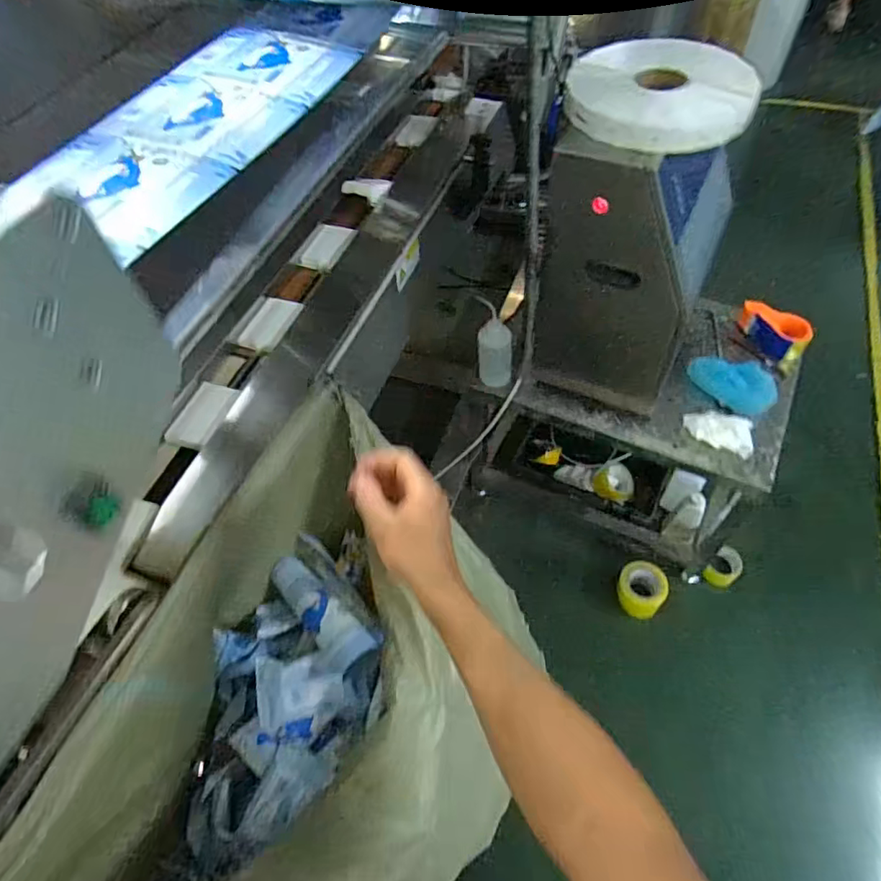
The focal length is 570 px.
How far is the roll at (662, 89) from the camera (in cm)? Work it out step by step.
Edge pixels: (564, 97), (760, 97)
Physical size ≈ 30.5 cm
Size in pixels = 760 - 564 = 196 px
Depth = focal length * physical size / size in pixels = 570 * 30.5 / 196 = 88.7 cm
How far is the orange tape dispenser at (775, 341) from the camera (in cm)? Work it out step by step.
Edge pixels: (739, 312), (803, 353)
Physical size ≈ 17.9 cm
Size in pixels = sqrt((803 - 739)^2 + (353 - 312)^2) = 76 px
Depth = focal length * physical size / size in pixels = 570 * 17.9 / 76 = 134.2 cm
